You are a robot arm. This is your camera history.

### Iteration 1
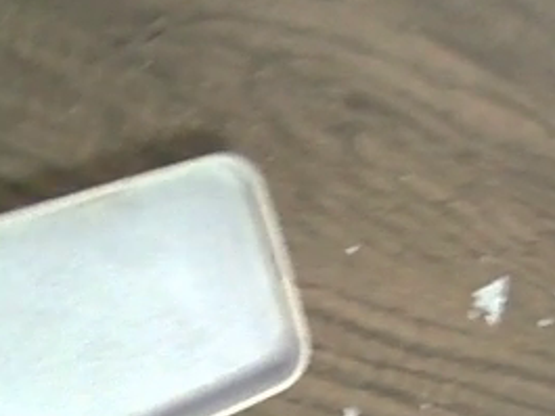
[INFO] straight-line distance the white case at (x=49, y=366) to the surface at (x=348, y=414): 10.6 centimetres.
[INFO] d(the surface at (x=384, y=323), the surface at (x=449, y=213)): 5.0 centimetres.

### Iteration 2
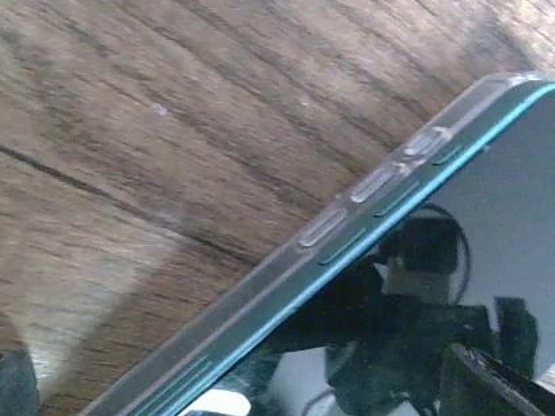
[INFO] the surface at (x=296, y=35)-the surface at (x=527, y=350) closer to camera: The surface at (x=296, y=35).

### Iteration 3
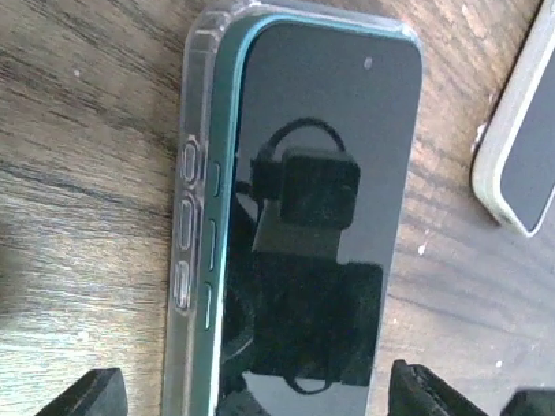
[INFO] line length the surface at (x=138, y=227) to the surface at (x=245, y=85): 3.9 centimetres.
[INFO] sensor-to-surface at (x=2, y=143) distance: 9.1 centimetres.
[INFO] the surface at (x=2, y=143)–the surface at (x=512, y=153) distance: 19.5 centimetres.
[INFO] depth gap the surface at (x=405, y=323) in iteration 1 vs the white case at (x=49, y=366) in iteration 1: 6.6 centimetres.
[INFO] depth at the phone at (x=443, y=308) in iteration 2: 11.8 centimetres.

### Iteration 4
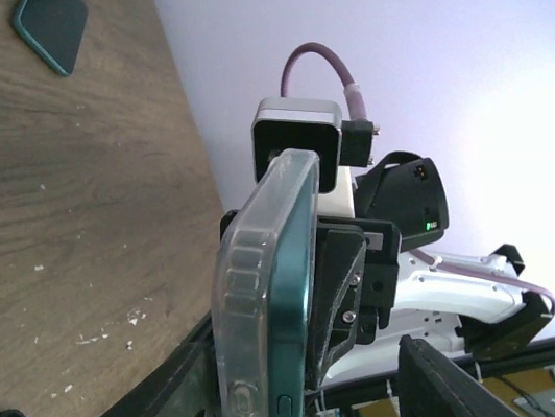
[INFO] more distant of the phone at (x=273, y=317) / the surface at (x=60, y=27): The surface at (x=60, y=27).
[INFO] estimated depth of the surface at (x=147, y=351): 46.6 centimetres.
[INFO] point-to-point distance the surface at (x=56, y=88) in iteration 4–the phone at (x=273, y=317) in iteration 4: 46.5 centimetres.
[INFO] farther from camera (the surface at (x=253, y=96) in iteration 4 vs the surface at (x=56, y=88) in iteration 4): The surface at (x=253, y=96) in iteration 4.
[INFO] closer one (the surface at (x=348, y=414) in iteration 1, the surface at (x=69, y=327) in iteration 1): The surface at (x=69, y=327) in iteration 1.
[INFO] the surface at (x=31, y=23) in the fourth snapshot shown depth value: 42.9 centimetres.
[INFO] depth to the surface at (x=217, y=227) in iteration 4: 76.3 centimetres.
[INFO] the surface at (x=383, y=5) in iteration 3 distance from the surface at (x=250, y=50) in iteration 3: 7.1 centimetres.
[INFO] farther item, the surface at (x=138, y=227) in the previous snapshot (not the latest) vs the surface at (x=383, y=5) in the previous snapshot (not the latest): The surface at (x=383, y=5) in the previous snapshot (not the latest).
